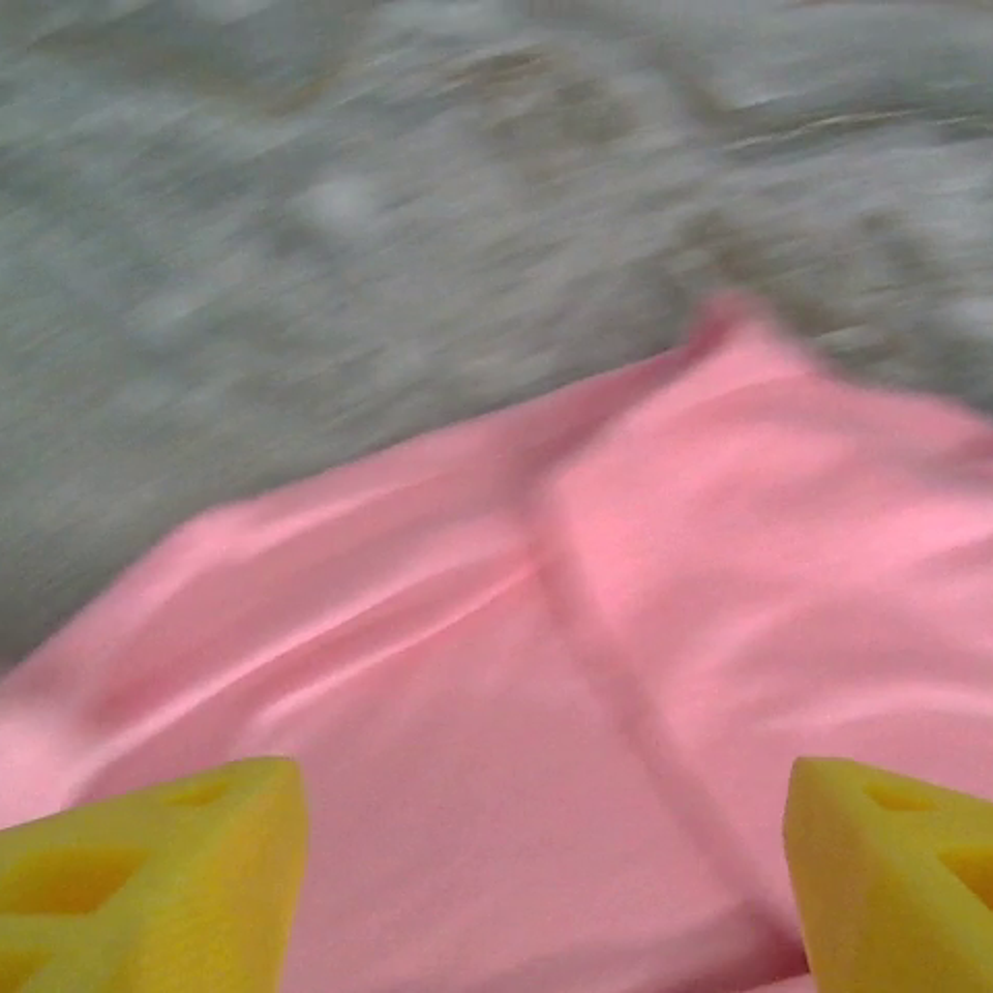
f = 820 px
(1) Determine how far the end effector tips are from the pink cloth at (545,640). I need it in mm.
Solution: 119 mm
